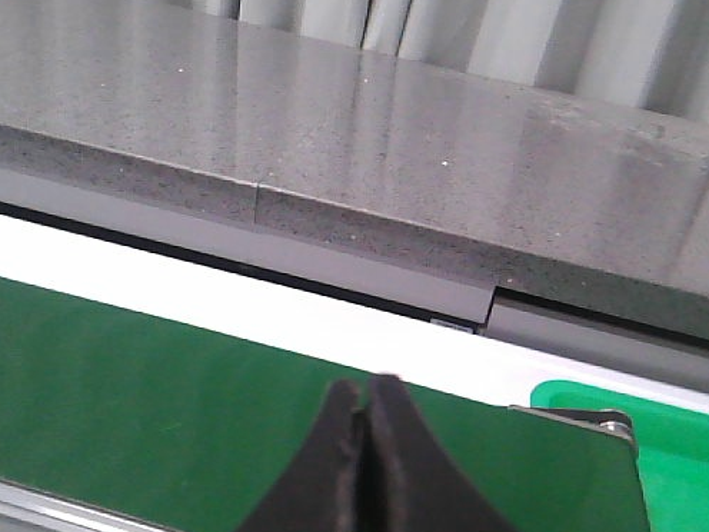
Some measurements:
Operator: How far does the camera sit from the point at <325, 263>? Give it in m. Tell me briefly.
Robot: Looking through the camera, the point at <325, 263> is about 0.636 metres away.
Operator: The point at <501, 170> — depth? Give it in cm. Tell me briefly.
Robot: Relative to the camera, the point at <501, 170> sits at a depth of 73.8 centimetres.
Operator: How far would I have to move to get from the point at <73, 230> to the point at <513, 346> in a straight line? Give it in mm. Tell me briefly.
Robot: The Euclidean distance from the point at <73, 230> to the point at <513, 346> measures 419 millimetres.
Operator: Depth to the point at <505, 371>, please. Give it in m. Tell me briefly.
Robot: The range from the camera to the point at <505, 371> is 0.587 metres.
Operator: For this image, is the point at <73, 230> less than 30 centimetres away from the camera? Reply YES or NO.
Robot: NO
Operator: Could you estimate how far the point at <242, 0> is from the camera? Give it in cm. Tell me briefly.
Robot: Along the camera's viewing axis, the point at <242, 0> is 113.9 centimetres out.
